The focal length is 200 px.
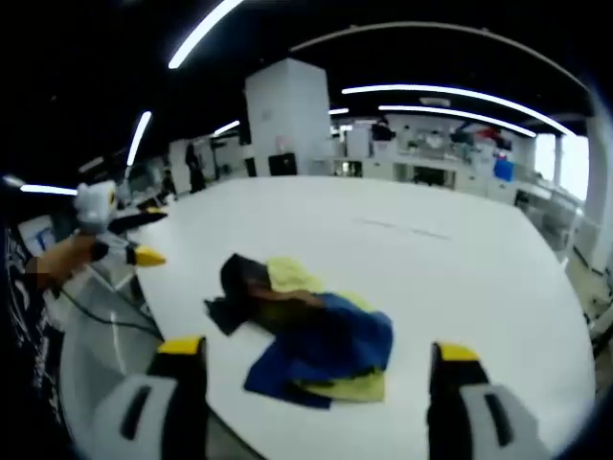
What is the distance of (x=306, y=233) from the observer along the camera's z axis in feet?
1.81

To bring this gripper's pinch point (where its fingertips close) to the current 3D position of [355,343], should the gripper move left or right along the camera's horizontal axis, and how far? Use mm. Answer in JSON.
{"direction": "right", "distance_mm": 30}

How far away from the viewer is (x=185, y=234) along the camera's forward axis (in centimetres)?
66.5

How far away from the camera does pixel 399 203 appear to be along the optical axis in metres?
0.72

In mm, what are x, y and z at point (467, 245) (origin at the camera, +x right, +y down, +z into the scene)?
(398, -9, 415)

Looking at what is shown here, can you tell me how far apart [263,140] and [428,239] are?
123.09 inches

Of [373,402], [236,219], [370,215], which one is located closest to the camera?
[373,402]

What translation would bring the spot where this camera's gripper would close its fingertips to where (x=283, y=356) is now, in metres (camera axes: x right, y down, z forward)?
(-0.049, 0.074, 0.087)

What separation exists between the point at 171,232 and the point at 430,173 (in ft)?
11.18

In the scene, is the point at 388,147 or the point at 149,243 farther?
the point at 388,147

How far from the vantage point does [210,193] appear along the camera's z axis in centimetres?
139.3

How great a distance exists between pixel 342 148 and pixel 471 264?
258.8cm

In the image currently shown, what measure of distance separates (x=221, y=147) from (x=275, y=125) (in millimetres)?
3510

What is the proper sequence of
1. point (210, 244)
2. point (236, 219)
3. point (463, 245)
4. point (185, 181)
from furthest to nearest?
point (185, 181)
point (236, 219)
point (210, 244)
point (463, 245)

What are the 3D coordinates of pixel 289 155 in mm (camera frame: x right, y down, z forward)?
(-359, -1322, 2612)

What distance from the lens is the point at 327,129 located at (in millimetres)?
3024

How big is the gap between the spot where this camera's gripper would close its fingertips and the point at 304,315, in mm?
103

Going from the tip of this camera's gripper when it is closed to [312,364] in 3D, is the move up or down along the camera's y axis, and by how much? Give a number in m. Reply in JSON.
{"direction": "down", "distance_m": 0.071}

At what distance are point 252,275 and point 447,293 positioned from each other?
1.076ft

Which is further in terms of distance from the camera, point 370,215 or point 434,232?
point 370,215

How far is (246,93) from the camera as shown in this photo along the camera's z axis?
2515mm

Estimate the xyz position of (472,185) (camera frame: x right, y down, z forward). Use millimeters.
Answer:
(1766, -716, 1662)

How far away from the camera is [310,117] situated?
266.4 cm

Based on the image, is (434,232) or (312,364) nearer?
(312,364)

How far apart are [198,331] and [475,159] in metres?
2.77

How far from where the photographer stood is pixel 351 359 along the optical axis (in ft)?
0.59

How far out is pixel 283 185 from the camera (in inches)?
46.83
